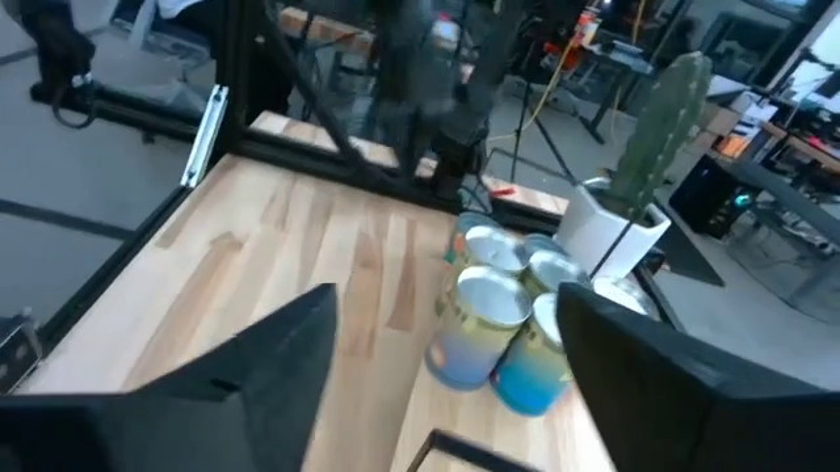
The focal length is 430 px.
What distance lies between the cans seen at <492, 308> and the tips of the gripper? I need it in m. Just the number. 0.251
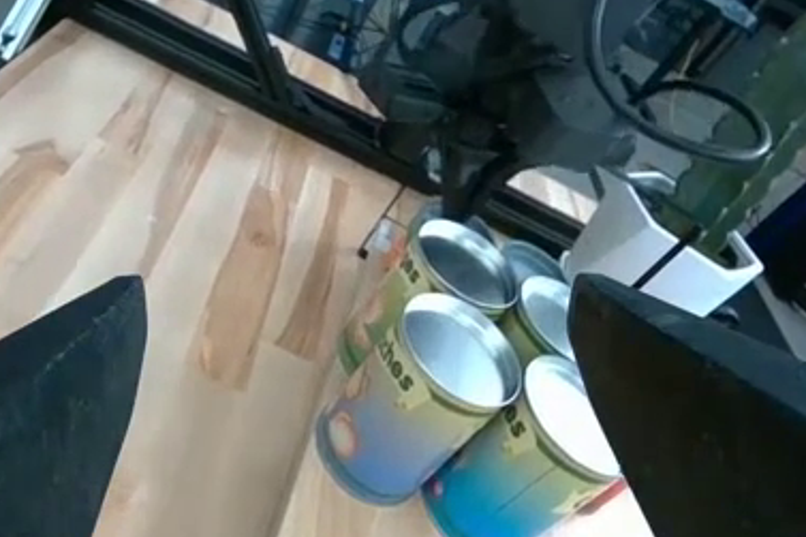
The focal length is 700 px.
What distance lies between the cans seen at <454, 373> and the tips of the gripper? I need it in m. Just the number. 0.238
